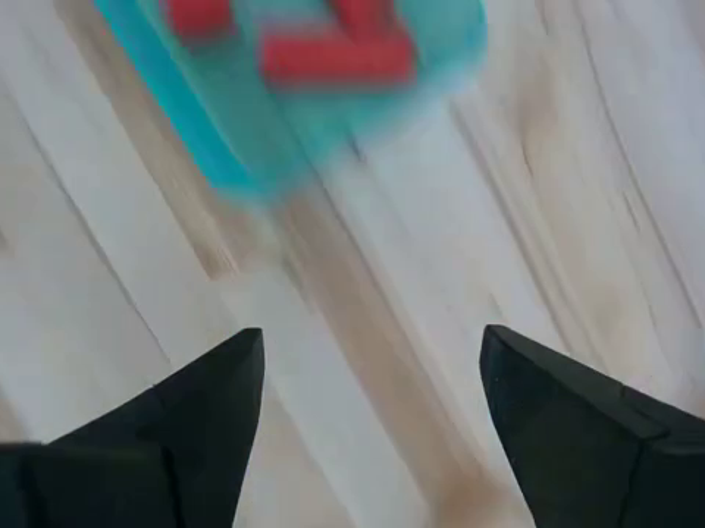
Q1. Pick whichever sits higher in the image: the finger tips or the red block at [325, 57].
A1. The red block at [325, 57].

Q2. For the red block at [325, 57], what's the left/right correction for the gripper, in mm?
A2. 14 mm to the left.

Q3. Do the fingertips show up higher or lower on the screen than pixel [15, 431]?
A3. Higher.

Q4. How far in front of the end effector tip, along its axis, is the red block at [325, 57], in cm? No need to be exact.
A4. 15 cm.

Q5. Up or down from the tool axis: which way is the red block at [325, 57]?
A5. Up.

